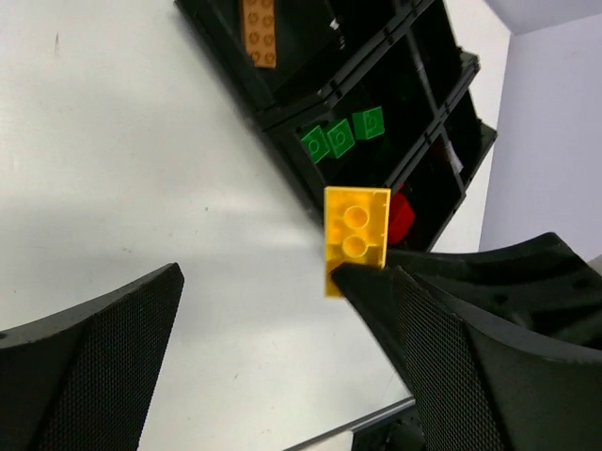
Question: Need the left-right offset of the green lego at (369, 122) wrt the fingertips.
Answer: 8.3 cm right.

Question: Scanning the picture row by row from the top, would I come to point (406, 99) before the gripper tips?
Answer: Yes.

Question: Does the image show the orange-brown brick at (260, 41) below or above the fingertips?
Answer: Above.

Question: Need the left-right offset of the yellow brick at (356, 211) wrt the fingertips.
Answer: 3.4 cm right.

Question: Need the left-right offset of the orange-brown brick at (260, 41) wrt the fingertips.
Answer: 3.4 cm left.

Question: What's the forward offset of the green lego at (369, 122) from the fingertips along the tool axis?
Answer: 28.6 cm.

